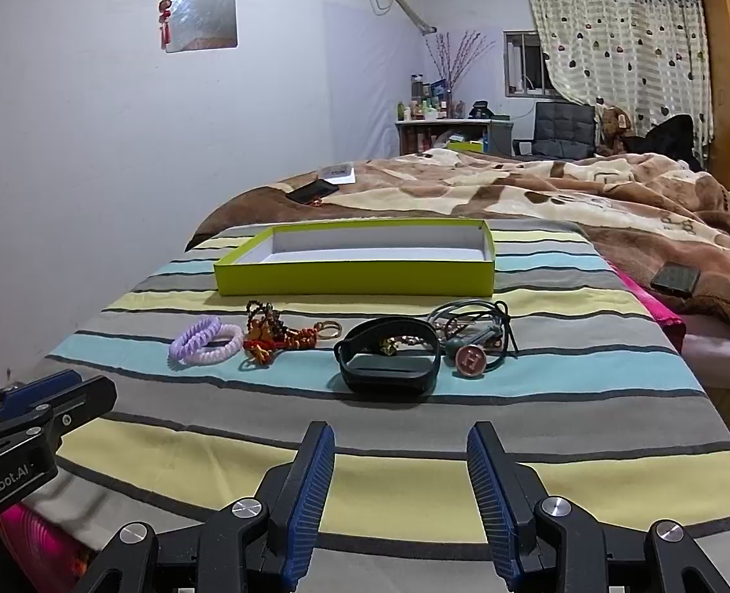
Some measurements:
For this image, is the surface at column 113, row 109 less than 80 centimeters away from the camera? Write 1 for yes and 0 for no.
0
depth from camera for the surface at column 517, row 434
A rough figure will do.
18 centimeters.
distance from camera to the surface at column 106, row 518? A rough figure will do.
15 centimeters.
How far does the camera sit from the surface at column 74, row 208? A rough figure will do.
121 centimeters.
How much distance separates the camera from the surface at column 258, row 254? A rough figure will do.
48 centimeters.
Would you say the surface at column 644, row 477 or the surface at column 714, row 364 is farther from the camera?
The surface at column 714, row 364.
